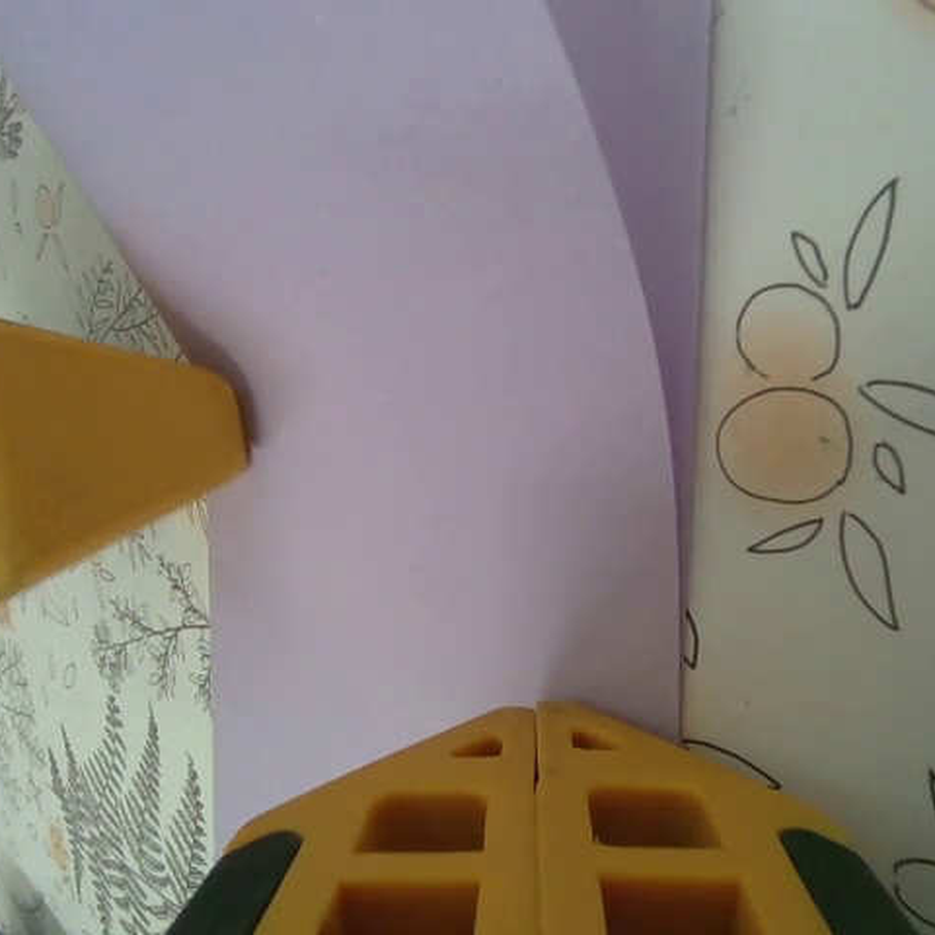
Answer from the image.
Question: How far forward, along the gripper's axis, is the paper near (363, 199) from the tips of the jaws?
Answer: Roughly 1.4 in.

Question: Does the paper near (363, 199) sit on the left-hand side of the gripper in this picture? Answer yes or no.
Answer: Yes.

